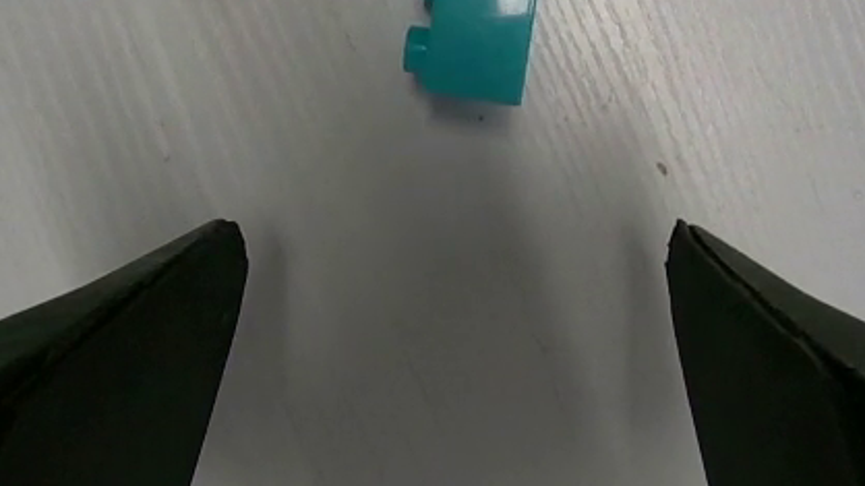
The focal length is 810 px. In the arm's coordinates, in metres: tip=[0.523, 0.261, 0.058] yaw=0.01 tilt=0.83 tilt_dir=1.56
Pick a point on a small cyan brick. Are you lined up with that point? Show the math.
Small cyan brick: at (476, 15)
Going straight down, the gripper lands at: (457, 214)
Gap right in the picture ≈ 0.003 m
Gap up in the picture ≈ 0.041 m
Picture right, in the arm's axes = (cos(yaw), sin(yaw)) = (cos(0.01), sin(0.01)) = (1.000, 0.010)
Picture up, in the arm's axes = (-sin(yaw), cos(yaw)) = (-0.010, 1.000)
Move = gap right × picture right + gap up × picture up = 0.003 × (1.000, 0.010) + 0.041 × (-0.010, 1.000) = (0.003, 0.041) m
New position = tip + move = (0.523, 0.261) + (0.003, 0.041) = (0.526, 0.302) m
Distance to move = √(0.003² + 0.041²) = 0.041 m
Lined up (within 0.02 m)? 0.041 ≥ 0.02, so no
